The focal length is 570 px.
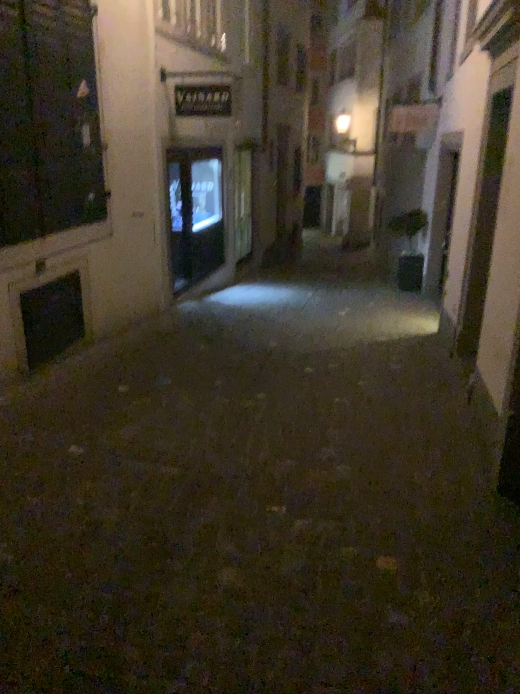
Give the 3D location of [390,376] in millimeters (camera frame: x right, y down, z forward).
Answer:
(1003, 286, 4398)

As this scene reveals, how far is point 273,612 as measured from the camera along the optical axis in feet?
6.57

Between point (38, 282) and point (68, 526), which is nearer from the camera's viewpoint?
point (68, 526)

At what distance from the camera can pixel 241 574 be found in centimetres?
225

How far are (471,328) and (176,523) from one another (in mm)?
2897

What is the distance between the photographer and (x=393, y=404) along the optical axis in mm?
4027

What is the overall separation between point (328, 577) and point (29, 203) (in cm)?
344

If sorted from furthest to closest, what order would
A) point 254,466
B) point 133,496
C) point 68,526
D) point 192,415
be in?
point 192,415, point 254,466, point 133,496, point 68,526

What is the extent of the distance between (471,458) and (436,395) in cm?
94

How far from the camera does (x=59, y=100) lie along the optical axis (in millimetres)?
4445

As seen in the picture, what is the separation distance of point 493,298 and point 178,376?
2.30 m

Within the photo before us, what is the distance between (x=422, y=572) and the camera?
2270 millimetres

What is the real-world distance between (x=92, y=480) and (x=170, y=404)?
1063 millimetres

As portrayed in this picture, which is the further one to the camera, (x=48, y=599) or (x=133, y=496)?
(x=133, y=496)

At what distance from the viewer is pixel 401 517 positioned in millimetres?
2652

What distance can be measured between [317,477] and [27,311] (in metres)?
2.69

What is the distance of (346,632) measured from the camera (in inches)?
77.1

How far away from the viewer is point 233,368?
442 cm

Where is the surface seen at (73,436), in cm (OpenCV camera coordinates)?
(-110, 57, 340)

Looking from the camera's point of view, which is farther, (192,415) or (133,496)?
(192,415)

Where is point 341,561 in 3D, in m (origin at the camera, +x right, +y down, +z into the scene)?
(0.33, 0.89, 2.32)

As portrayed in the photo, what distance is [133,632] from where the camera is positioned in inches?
76.0

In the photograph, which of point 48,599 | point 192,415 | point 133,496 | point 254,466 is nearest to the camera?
point 48,599
